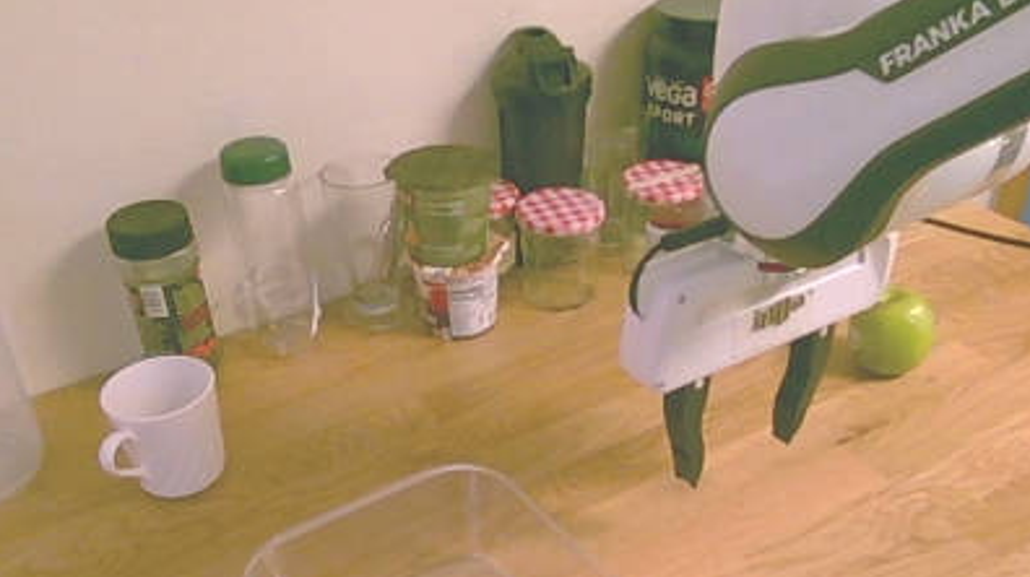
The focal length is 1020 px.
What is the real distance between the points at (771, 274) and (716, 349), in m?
0.05
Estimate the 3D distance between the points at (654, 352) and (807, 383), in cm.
16.2
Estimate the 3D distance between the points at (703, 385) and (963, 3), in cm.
30.5
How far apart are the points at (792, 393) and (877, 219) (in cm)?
29.5
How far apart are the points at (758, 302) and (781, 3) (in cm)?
17.6
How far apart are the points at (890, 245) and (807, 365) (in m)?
0.09
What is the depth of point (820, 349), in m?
0.68
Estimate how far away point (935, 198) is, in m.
0.44
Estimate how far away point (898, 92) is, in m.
0.39
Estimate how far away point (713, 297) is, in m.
0.59
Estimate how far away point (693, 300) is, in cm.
57.7
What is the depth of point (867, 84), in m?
0.39
